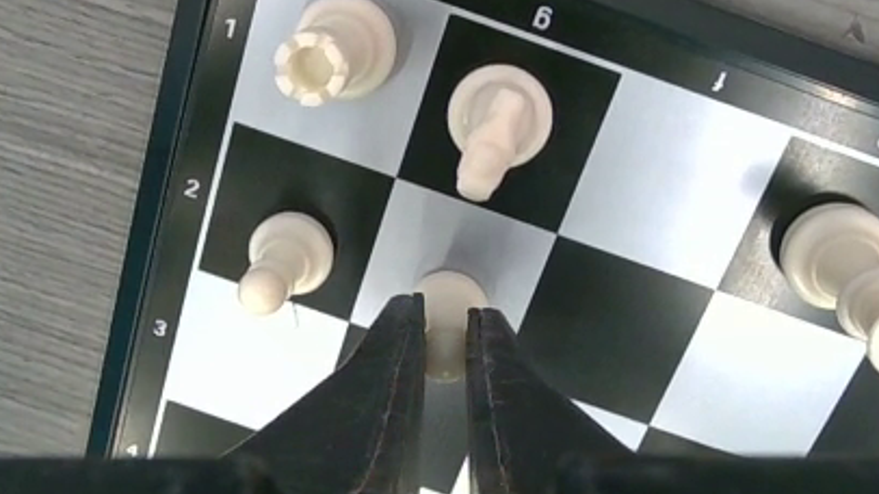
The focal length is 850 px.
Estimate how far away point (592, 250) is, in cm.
15.7
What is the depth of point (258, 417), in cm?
17.7
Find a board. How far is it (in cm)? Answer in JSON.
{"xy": [704, 124], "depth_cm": 14.8}
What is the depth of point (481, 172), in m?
0.122
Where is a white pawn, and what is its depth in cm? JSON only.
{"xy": [291, 245], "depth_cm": 15.4}
